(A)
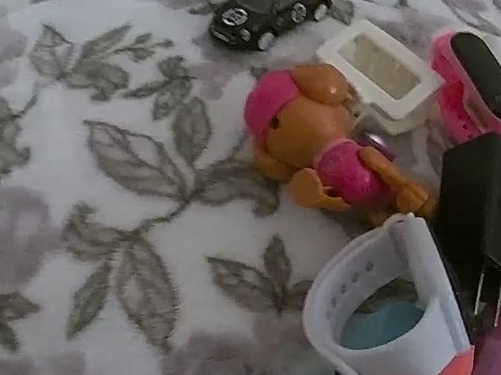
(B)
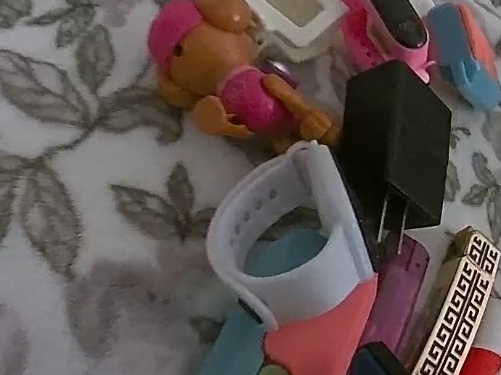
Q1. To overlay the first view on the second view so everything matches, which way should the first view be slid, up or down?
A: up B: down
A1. A

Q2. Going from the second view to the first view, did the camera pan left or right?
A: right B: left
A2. B

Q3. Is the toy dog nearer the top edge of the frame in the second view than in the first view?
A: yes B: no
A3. A

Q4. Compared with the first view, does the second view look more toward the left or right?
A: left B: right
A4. B

